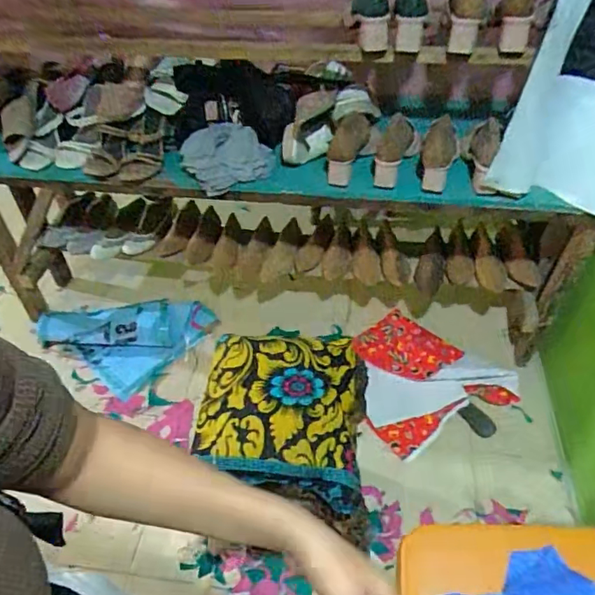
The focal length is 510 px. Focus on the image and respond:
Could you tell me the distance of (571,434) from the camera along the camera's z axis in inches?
51.65

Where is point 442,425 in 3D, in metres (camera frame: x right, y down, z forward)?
(0.384, 0.340, 1.351)

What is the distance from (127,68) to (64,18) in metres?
0.164

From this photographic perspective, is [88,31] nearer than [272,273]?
Yes

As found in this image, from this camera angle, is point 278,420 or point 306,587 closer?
point 278,420

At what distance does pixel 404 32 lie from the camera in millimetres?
955

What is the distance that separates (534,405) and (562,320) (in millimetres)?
248

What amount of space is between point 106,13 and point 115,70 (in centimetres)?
12.0

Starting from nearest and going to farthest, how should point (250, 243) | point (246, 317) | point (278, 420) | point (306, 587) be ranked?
point (278, 420)
point (306, 587)
point (250, 243)
point (246, 317)

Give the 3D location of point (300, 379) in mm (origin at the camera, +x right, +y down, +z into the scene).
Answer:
(5, 138, 853)

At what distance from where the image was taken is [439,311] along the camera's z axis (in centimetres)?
156.2

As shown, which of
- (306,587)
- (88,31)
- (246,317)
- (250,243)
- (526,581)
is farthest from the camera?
(246,317)

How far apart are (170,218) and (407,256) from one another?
0.722 m

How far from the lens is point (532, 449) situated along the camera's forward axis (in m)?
1.303

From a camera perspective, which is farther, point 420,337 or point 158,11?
point 420,337

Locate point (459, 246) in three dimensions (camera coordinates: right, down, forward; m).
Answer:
(0.445, -0.141, 1.398)

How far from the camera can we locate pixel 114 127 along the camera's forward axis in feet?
3.801

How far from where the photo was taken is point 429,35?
1.026 metres

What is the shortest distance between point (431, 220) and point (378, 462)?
0.892 metres

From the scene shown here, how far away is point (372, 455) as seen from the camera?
1301mm

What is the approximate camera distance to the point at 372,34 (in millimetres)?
1007

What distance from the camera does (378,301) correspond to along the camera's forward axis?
155.7 cm

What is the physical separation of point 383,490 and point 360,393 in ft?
1.065
